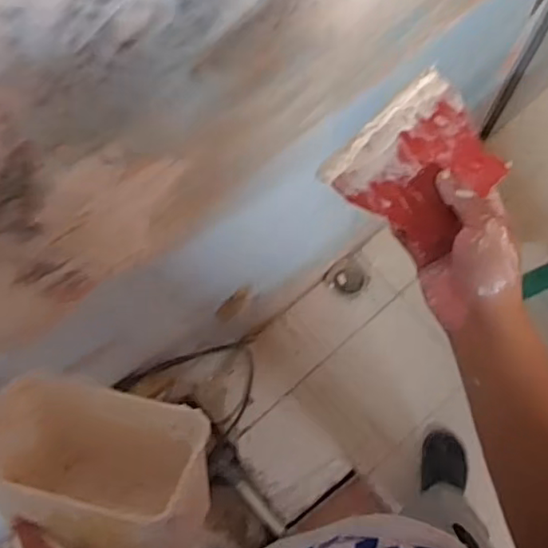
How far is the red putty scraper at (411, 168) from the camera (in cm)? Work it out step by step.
Edge pixels: (345, 200), (458, 93)
Physical size: about 12.6 cm
Apparent size = sqrt((458 - 345)^2 + (200 - 93)^2) = 156 px
Focal length: about 590 px
Distance = focal length * physical size / apparent size = 590 * 12.6 / 156 = 47.7 cm
